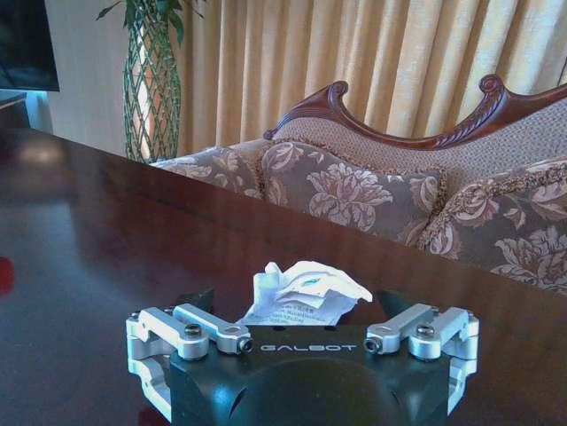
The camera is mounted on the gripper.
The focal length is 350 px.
Does the gap between the lens and pixel (92, 69) exceed 0.96 m? (Y/N)
Y
Depth of pixel (116, 51) from the viewer in metres?
2.44 m
Find the real distance, not the image one, between pixel (543, 146) and pixel (92, 69). Answer in metres.
2.56 m
Looking at this photo, is pixel (62, 151) or pixel (495, 43) farther from where the picture was taken?
Pixel (495, 43)
Relative to the camera, is pixel (88, 53) farther off than pixel (165, 248)? (Y/N)
Y
